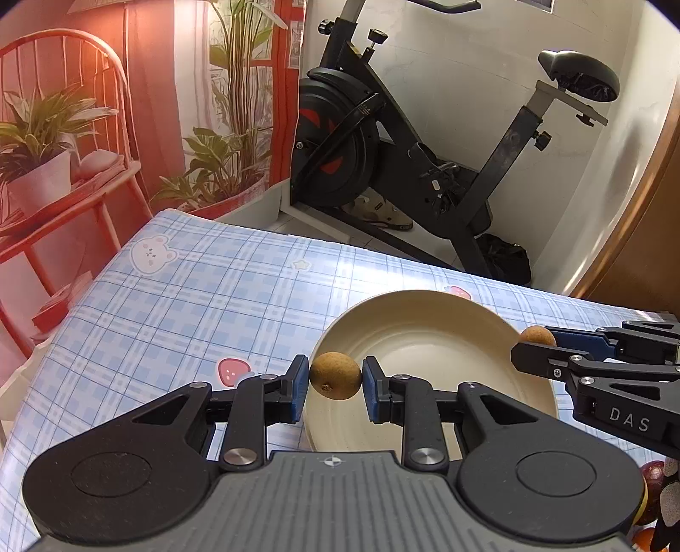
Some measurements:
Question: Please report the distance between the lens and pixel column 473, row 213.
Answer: 84 centimeters.

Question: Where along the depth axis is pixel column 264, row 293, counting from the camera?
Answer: 28 centimeters.

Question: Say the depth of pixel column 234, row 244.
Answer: 32 centimeters.

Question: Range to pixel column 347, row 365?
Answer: 15 centimeters.

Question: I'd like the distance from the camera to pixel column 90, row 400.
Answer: 18 centimeters.

